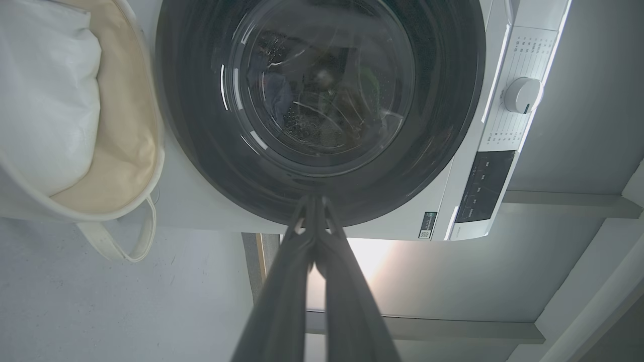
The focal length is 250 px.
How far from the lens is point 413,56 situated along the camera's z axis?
361 mm

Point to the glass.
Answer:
(327, 60)

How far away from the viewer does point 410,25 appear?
340mm

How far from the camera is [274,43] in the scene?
0.38m

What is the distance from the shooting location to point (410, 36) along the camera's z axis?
0.35 metres

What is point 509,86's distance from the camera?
0.34m

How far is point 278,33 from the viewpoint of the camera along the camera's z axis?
0.37m

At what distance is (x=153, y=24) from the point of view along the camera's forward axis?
33.8 cm
